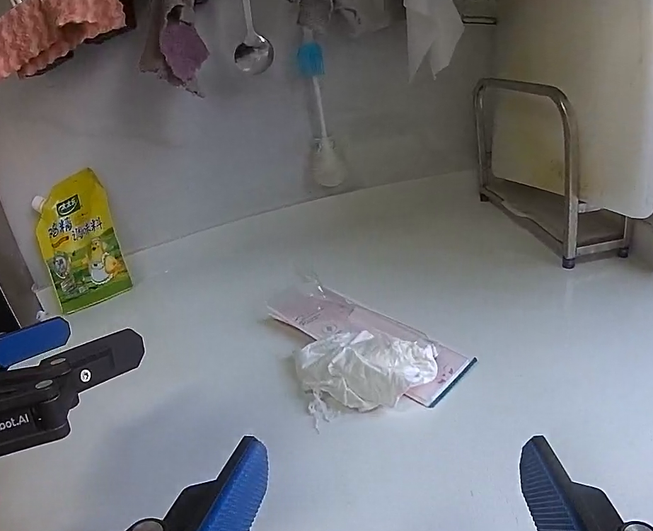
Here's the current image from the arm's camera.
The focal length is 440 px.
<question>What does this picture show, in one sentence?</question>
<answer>It shows a white kitchen counter with a few packets on it, utensils and cloths hanging behind, and blue and black gripper parts in the foreground.</answer>
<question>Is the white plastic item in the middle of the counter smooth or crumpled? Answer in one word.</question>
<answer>Crumpled</answer>
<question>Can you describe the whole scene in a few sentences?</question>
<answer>A white countertop holds a flat pink packet with a crumpled white plastic item on top of it, and a yellow-green pouch leans against the wall on the left. Cloths, a metal spoon and a brush hang along the wall, and a metal rack holding a pale board stands at the right. Blue and black gripper parts reach in from the left and bottom edges.</answer>
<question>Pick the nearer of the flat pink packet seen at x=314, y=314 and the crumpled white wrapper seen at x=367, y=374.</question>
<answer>the crumpled white wrapper</answer>
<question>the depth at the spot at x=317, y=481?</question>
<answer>Estimated at 22 cm.</answer>
